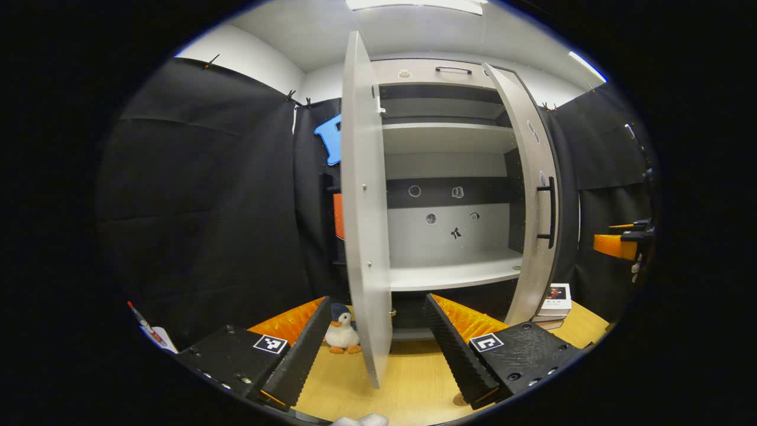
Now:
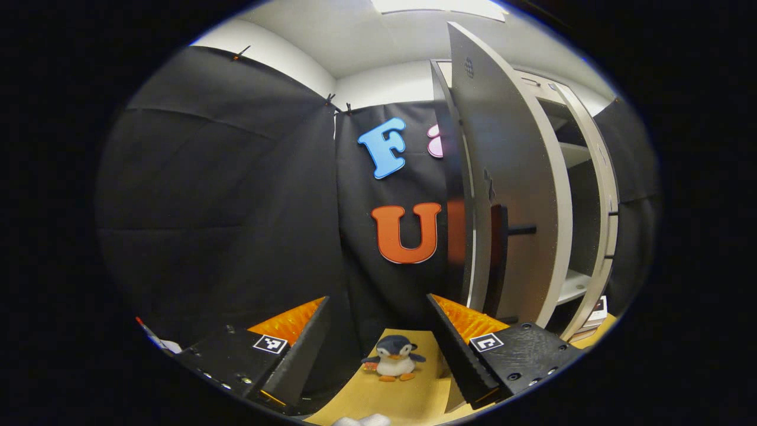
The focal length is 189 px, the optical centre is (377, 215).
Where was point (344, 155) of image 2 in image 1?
[301, 145]
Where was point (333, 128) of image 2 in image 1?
[293, 121]
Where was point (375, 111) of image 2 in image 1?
[331, 104]
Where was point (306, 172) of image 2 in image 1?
[266, 162]
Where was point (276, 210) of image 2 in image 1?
[240, 196]
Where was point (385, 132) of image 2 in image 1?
[339, 123]
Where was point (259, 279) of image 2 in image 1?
[227, 255]
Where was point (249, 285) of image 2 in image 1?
[219, 260]
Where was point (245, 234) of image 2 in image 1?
[215, 217]
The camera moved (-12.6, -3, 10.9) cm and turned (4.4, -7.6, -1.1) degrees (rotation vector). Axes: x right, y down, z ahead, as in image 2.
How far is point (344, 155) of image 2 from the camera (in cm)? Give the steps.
In image 1: (301, 145)
Lens distortion: too large to triangulate
Depth by eye ≈ 95.9 cm
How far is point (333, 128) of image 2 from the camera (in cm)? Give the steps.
In image 1: (293, 121)
Lens distortion: too large to triangulate
Depth by eye ≈ 92.2 cm
